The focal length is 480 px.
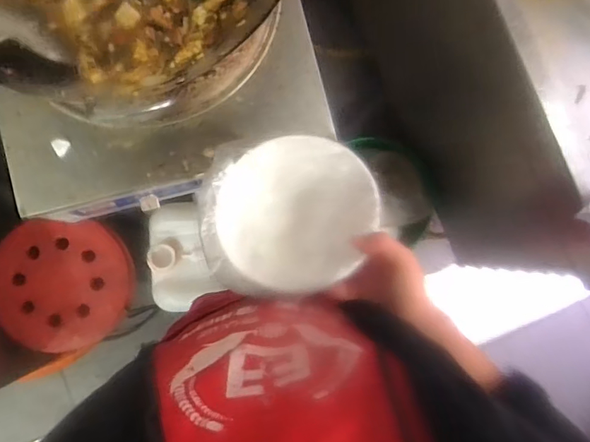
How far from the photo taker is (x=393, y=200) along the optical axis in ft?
3.35

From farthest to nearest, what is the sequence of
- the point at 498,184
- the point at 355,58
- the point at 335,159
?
the point at 355,58 > the point at 498,184 > the point at 335,159

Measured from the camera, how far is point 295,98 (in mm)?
744

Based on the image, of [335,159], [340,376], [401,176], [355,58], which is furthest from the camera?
[355,58]

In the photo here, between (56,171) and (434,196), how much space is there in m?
0.84

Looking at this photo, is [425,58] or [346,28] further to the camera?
[346,28]

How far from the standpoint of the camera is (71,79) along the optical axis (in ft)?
1.84

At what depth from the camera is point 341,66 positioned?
4.311ft

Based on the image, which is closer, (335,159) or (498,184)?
(335,159)

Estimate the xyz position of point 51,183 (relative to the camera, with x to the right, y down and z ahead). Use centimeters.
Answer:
(-35.9, -5.6, 70.9)

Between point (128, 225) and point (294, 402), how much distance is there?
970mm

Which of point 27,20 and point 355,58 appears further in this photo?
point 355,58

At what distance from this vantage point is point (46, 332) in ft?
3.51

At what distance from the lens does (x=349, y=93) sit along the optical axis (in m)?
1.34

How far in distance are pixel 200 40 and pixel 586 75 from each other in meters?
0.58

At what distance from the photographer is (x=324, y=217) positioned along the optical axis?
51.9 centimetres

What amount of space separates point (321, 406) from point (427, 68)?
2.978 ft

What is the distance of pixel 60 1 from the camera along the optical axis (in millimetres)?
556

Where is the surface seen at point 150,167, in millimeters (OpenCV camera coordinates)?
(-218, -80, 725)

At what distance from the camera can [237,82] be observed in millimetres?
735

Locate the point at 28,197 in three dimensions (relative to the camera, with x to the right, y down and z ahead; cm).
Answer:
(-39.0, -3.5, 70.4)

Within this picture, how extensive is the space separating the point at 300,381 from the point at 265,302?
0.581ft

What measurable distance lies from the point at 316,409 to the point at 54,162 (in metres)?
0.60
